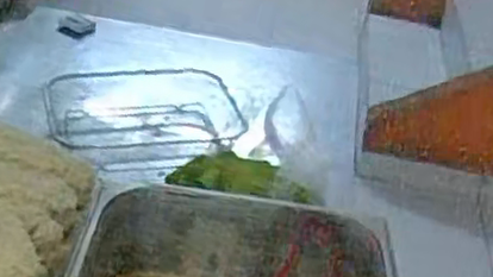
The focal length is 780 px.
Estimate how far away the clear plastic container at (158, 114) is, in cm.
127.8
